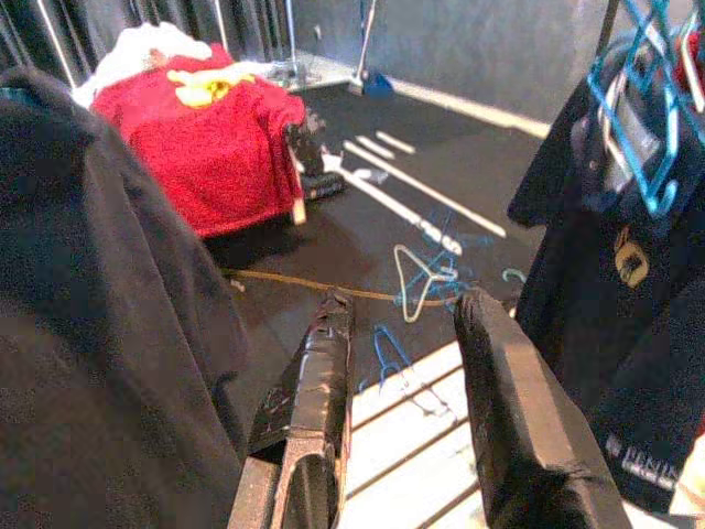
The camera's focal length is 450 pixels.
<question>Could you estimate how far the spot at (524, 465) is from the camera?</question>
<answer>6.2 centimetres</answer>
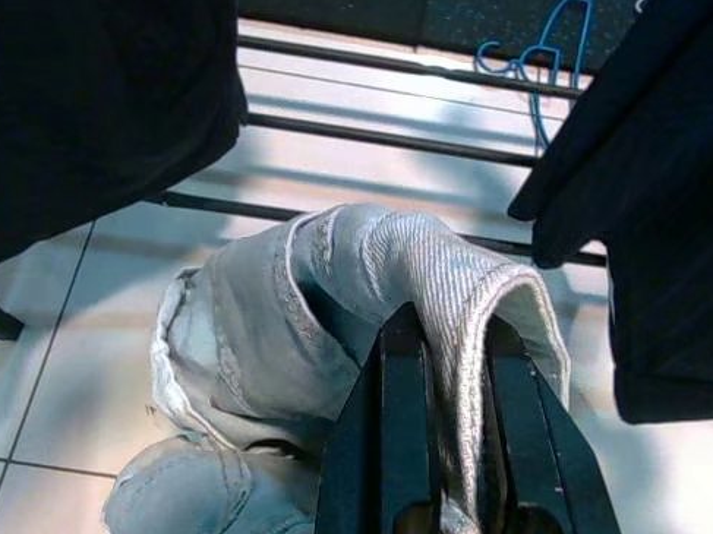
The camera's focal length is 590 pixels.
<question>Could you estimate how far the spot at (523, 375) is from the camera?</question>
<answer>8.0 centimetres</answer>
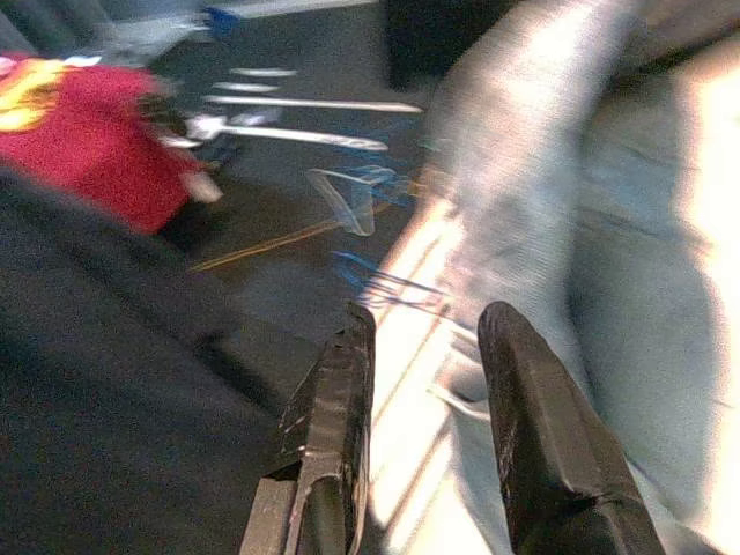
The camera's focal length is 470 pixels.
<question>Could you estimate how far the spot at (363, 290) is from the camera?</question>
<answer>105.9 centimetres</answer>
